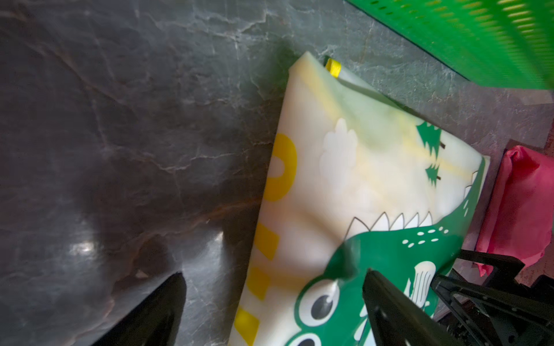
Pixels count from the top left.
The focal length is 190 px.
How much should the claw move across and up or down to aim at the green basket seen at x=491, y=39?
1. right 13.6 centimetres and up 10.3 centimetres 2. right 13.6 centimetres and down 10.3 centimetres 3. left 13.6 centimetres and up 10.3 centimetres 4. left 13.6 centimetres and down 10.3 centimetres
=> 1.
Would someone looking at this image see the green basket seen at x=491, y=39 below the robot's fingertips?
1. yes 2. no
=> 2.
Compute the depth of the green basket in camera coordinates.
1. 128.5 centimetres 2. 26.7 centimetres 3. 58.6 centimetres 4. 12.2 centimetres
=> 4.
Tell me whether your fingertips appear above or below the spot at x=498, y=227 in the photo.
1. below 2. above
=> 1.
